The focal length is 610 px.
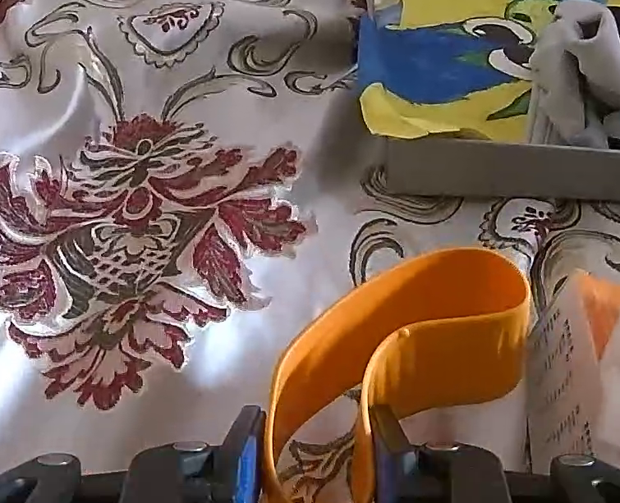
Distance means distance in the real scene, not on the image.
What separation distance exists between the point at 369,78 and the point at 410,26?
0.139 metres

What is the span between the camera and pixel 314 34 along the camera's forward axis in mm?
389

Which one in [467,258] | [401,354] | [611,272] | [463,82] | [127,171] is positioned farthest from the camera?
[463,82]

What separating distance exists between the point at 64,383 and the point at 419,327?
0.382 ft

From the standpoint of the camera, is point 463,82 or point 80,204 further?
point 463,82

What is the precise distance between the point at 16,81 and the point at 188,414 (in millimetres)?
229

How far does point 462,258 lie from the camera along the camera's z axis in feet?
0.557

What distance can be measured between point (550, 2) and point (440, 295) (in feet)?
1.228

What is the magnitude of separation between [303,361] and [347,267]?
108 millimetres

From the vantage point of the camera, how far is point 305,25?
0.385m

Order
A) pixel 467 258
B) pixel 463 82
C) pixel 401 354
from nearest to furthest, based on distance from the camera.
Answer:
1. pixel 401 354
2. pixel 467 258
3. pixel 463 82

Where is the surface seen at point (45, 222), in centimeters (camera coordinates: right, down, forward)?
(-11.3, -1.3, 24.6)

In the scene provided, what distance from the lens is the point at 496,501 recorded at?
7.9 centimetres

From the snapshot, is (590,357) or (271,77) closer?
(590,357)

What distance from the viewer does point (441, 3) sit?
0.428 m

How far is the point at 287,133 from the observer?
30.4 centimetres

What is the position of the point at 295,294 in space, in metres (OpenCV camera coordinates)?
(-0.006, 0.016, 0.234)

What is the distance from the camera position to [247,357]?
205mm

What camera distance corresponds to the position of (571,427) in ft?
0.524

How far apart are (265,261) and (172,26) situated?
19.0 cm

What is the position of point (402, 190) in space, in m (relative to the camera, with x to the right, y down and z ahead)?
(0.044, -0.029, 0.290)

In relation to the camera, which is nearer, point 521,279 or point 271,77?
point 521,279

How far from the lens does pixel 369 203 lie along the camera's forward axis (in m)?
0.286
